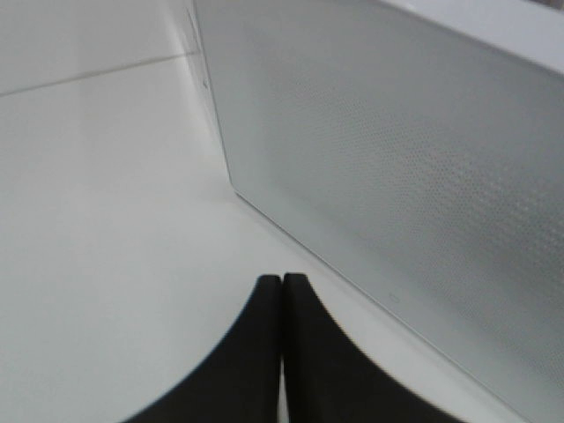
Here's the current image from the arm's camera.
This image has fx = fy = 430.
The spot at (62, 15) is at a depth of 0.62 m.
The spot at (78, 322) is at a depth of 0.35 m.
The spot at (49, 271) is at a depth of 0.37 m.
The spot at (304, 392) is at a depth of 0.07 m.
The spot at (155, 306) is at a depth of 0.35 m.
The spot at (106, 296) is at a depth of 0.36 m.
